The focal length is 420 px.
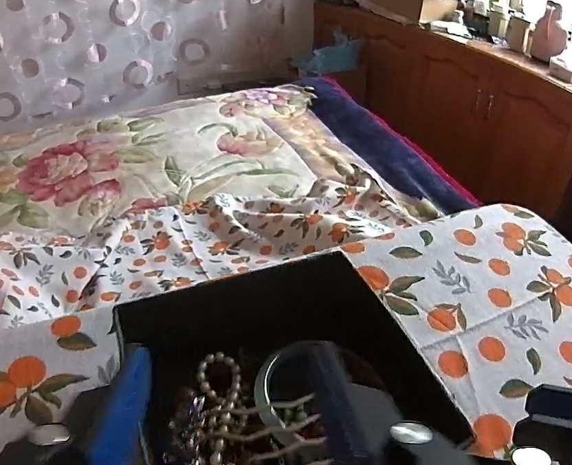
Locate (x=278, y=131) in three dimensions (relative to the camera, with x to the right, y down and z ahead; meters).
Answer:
(-0.018, -0.270, 1.120)

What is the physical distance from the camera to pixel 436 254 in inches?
12.92

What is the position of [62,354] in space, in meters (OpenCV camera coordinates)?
(-0.136, 0.076, 0.228)

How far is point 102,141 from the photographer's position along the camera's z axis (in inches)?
40.97

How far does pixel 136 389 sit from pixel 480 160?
1.55 m

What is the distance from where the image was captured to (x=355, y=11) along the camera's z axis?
1.76 metres

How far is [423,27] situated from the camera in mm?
1462

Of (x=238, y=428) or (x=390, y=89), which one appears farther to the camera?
(x=390, y=89)

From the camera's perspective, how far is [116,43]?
1674 millimetres

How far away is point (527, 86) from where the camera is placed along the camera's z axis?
1.14 meters

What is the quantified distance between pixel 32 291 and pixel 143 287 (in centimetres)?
17.4

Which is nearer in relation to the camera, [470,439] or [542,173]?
[470,439]

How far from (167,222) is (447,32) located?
1313 mm

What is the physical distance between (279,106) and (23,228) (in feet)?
2.69

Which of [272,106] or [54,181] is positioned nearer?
[54,181]

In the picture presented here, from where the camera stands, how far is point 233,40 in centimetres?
189.9

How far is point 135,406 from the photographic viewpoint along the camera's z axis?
9.1 centimetres

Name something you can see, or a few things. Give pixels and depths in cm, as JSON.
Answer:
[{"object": "orange-print cloth", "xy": [540, 301], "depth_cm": 29.1}]
